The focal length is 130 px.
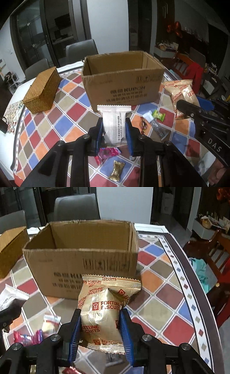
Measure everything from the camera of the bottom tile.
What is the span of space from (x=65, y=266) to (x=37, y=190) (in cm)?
162.0

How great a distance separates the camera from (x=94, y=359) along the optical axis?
0.23 metres

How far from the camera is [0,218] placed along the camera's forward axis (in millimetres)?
689

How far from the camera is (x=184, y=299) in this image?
0.34m

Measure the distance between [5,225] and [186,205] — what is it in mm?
3137

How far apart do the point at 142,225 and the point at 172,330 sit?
1.866 feet

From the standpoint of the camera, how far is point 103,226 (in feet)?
1.07

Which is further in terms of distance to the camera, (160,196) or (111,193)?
(160,196)

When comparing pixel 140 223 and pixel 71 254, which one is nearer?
pixel 71 254

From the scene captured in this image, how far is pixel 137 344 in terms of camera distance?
76 mm

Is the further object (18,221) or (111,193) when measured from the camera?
(111,193)

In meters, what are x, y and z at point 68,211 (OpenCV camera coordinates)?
(-0.372, -0.572, 0.962)

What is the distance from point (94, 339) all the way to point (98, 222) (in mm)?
293

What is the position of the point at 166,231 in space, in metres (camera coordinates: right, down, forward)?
(0.274, -0.250, 0.635)

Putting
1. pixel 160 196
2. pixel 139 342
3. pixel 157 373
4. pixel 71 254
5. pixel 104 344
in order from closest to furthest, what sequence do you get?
pixel 157 373, pixel 139 342, pixel 104 344, pixel 71 254, pixel 160 196

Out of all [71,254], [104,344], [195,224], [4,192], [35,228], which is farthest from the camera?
[195,224]

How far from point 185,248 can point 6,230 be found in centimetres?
126.6

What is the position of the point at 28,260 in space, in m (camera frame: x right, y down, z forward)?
(-0.179, -0.041, 0.234)

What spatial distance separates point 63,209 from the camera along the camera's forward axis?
3.106ft

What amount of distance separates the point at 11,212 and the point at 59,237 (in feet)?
6.12

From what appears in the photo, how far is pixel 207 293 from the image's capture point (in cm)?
47.2

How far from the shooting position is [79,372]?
0.19 meters

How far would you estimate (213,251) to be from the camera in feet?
2.09
